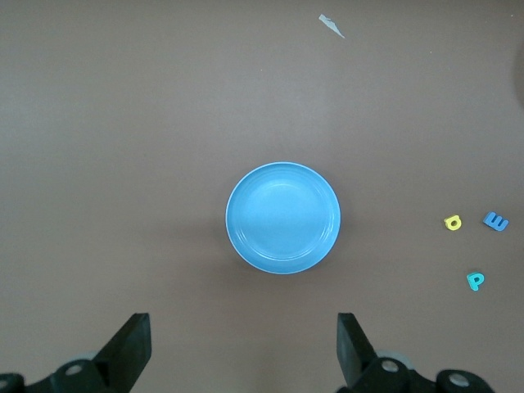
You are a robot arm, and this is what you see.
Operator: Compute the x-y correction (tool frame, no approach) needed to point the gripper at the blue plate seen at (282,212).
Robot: 0.042 metres to the right, 0.005 metres up.
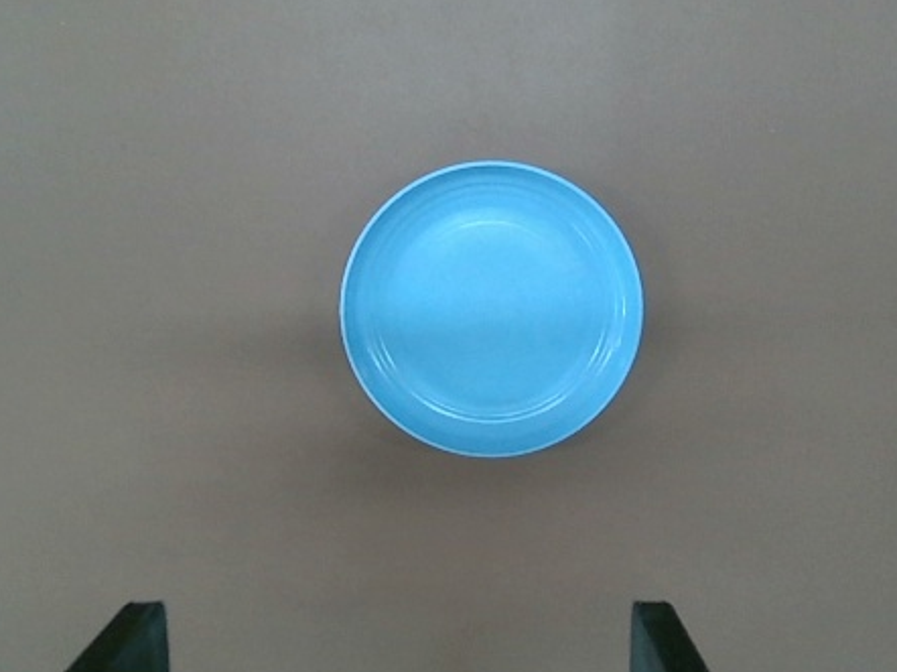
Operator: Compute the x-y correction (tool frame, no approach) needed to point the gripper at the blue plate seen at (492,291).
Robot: 0.037 metres to the right, 0.050 metres up.
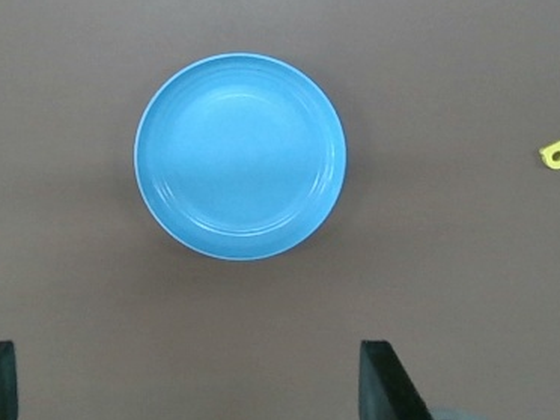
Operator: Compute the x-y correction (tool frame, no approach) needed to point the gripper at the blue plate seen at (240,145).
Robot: 0.023 metres to the right, 0.016 metres up.
